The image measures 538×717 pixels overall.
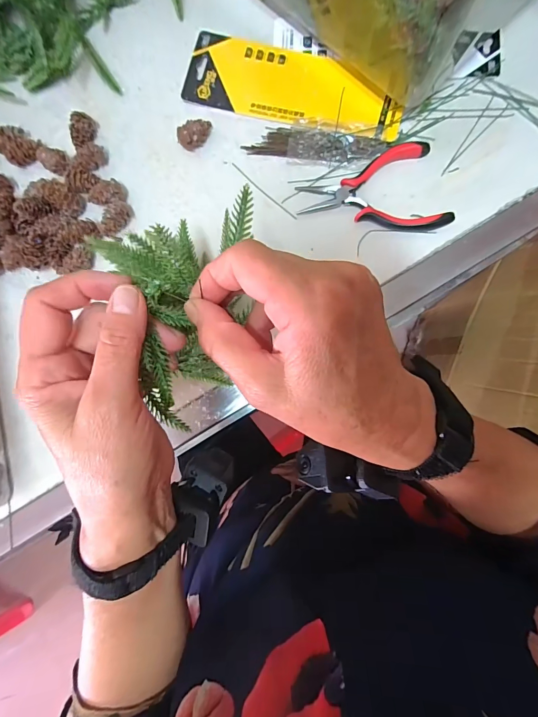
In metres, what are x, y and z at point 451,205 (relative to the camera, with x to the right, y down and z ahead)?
(0.172, -0.144, 0.325)

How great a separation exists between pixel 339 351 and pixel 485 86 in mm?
372

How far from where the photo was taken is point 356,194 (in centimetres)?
33.0

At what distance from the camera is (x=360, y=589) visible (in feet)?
0.764

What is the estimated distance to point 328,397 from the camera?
5.70 inches

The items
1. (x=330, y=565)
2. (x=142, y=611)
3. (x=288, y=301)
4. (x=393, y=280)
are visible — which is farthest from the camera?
(x=393, y=280)

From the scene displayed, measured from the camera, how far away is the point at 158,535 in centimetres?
19.9

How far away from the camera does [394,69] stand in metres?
0.328

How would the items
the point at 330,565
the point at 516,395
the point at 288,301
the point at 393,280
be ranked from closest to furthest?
the point at 288,301 < the point at 330,565 < the point at 393,280 < the point at 516,395

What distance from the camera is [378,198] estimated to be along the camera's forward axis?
13.06 inches

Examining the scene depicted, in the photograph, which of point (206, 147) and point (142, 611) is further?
point (206, 147)

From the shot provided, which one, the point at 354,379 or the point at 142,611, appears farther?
the point at 142,611

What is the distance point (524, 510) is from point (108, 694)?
0.288 meters

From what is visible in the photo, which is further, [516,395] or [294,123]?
[516,395]

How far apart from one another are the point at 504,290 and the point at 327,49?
0.609 metres

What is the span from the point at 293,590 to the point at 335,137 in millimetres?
391

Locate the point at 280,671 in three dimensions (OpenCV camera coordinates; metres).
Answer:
(0.006, 0.182, 0.200)

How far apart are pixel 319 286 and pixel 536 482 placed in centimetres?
20.1

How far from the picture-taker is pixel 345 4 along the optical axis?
34.1 centimetres

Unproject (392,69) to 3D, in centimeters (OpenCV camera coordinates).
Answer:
(11.8, -27.6, 32.9)

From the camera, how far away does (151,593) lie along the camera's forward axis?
0.698 ft

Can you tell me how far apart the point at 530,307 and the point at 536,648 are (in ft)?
2.195

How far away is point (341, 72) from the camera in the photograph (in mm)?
342
